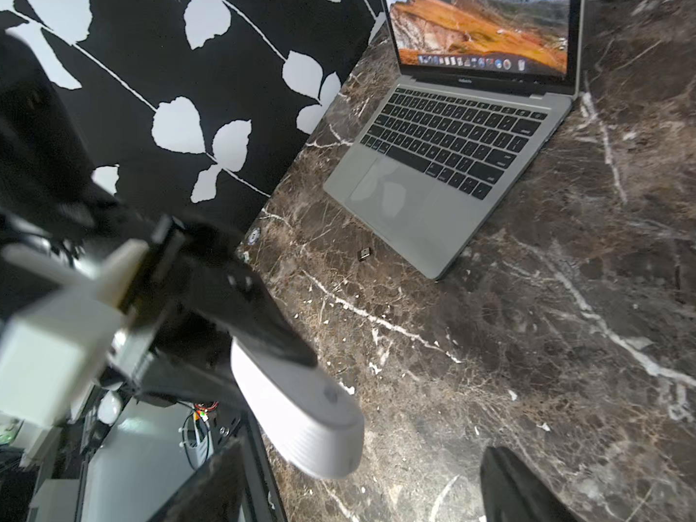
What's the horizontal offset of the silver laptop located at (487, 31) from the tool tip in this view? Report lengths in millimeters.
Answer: 137 millimeters right
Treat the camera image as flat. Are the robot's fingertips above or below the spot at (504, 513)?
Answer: above
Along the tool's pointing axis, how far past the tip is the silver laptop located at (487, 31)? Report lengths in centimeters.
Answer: 36.6 centimeters
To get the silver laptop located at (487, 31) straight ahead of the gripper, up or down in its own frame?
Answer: up
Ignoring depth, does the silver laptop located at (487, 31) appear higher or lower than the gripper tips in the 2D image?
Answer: higher
